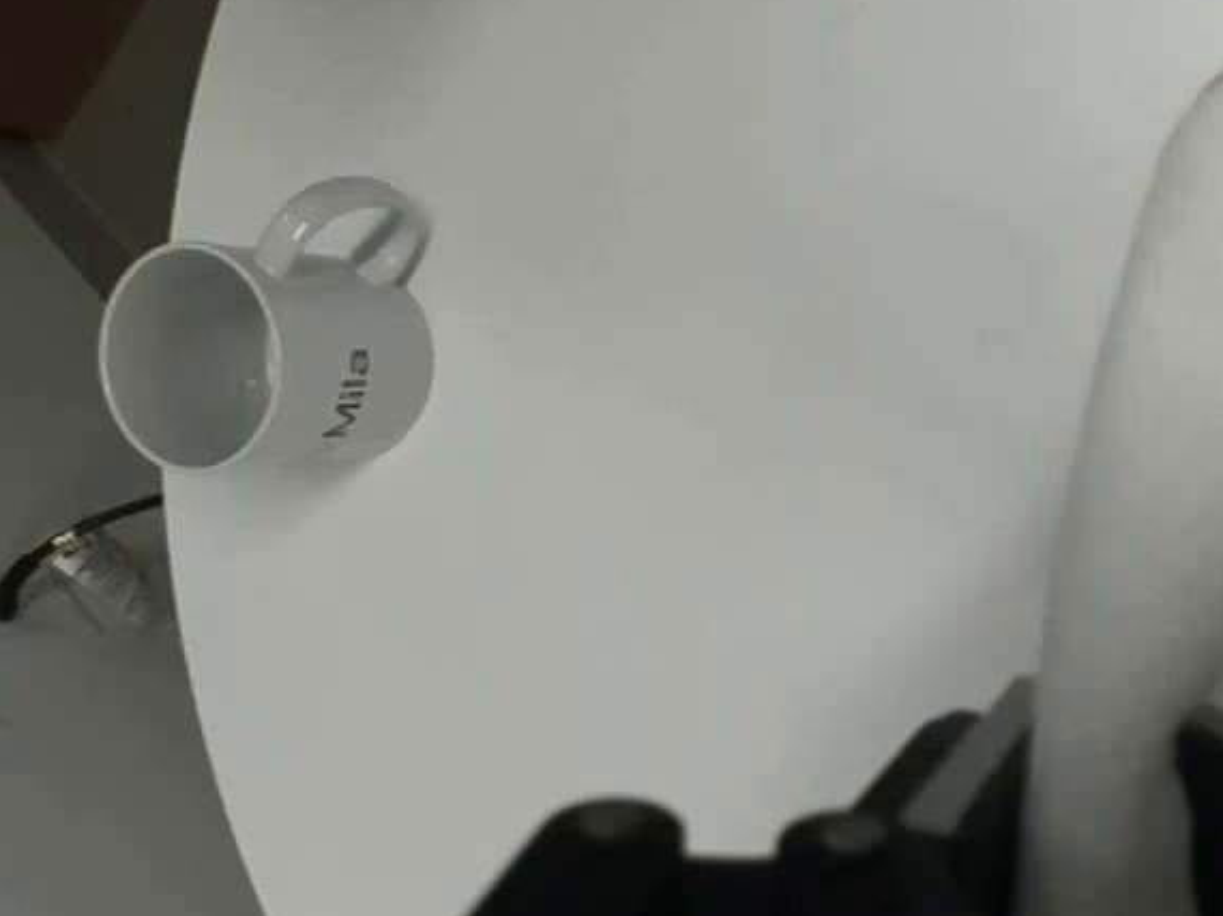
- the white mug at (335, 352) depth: 0.593 meters.
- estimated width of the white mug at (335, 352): 0.121 meters.
